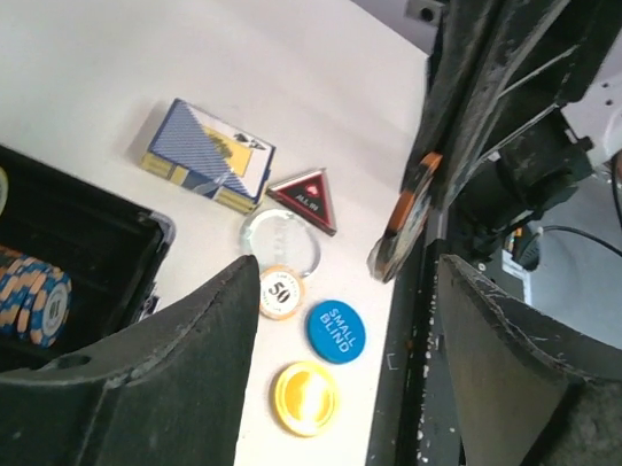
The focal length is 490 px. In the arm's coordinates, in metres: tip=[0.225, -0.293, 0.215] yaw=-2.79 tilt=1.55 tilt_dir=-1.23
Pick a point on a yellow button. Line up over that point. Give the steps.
Yellow button: pixel (305, 388)
Going straight down, the gripper lands at: (348, 264)
Gap right in the image ~ 0.085 m (as if seen from straight overhead; perspective puts the point's pixel left of the landing spot)
Gap up in the image ~ 0.033 m (as if seen from straight overhead; perspective puts the point's pixel below the landing spot)
Image right, in the arm's axes = (cos(yaw), sin(yaw)) = (cos(-2.79), sin(-2.79)) = (-0.939, -0.344)
Image up, in the arm's axes = (-sin(yaw), cos(yaw)) = (0.344, -0.939)
Move = gap right * image right + gap up * image up = 0.085 * (-0.939, -0.344) + 0.033 * (0.344, -0.939) = (-0.068, -0.060) m
Target = tip + move = (0.225, -0.293) + (-0.068, -0.060) = (0.157, -0.353) m
Length of the move = sqrt((-0.068)**2 + (-0.060)**2) = 0.091 m
Already lined up (within 0.02 m)? 0.091 >= 0.02, so no
